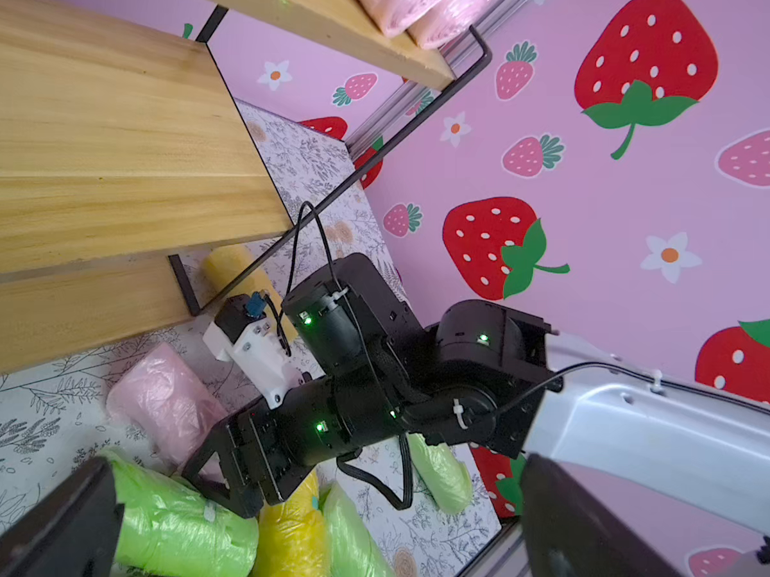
Would the green roll at (185, 538) mostly fit inside a crop of the image's right half?
1) yes 2) no
2) no
Suppose a sheet of paper hides the photo's left half. Would most of the green roll at (185, 538) be hidden?
1) no 2) yes
2) yes
